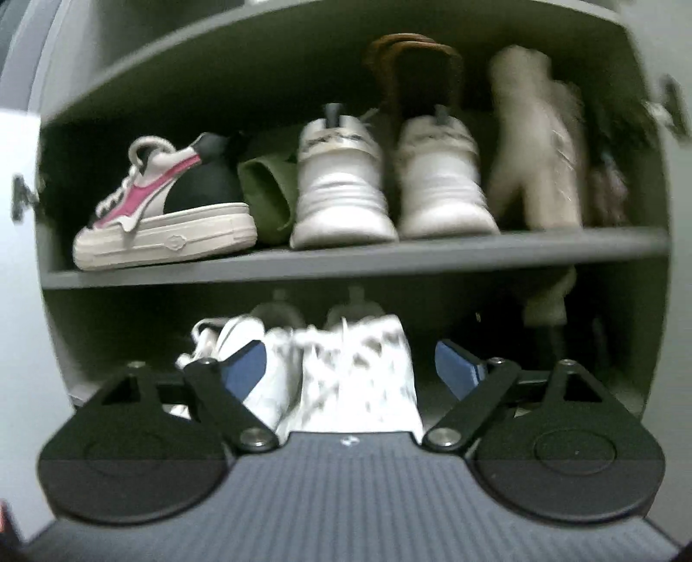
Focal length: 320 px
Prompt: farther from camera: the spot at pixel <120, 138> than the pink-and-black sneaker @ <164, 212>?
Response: yes

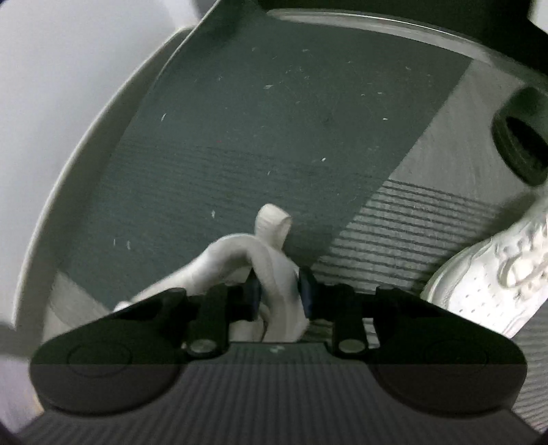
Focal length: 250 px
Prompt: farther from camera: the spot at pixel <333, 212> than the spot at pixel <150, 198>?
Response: no

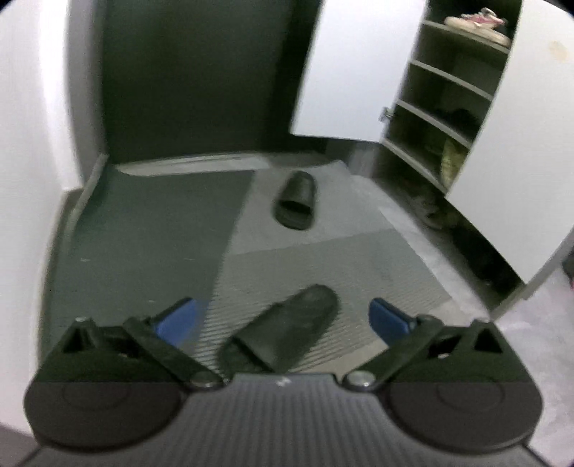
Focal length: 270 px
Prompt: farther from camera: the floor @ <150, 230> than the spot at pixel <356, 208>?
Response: no

